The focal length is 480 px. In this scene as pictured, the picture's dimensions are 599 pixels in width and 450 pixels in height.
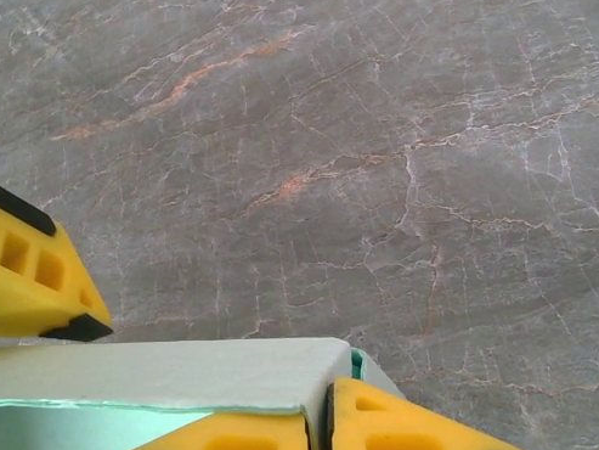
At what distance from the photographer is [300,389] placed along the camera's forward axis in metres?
0.082

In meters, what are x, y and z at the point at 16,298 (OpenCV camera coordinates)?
(-0.075, 0.020, 0.129)

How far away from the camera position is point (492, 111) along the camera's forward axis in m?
0.229

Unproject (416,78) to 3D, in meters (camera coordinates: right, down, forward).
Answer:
(0.063, -0.079, 0.251)

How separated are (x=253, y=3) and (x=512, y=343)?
260mm

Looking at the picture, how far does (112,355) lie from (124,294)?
0.483ft

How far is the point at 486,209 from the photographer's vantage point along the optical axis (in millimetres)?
212

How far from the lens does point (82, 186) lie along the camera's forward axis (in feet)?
0.992

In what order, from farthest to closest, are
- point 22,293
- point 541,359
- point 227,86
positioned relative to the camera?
point 227,86 > point 541,359 > point 22,293

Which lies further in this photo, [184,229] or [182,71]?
[182,71]

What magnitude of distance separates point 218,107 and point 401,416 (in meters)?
0.248

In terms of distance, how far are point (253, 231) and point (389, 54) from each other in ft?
0.409

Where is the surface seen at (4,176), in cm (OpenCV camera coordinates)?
(-20.0, -3.3, 33.0)

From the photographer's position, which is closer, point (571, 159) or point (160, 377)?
point (160, 377)

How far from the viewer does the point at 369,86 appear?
0.259 m

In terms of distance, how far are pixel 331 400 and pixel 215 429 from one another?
21mm

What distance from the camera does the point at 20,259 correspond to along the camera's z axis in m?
0.133

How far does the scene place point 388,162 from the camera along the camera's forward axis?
0.238m

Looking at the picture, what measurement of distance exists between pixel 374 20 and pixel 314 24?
38mm

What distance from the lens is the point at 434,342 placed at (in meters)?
0.199

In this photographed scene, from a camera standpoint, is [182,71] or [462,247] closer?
[462,247]

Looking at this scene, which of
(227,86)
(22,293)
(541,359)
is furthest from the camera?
(227,86)

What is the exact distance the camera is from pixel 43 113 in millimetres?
343
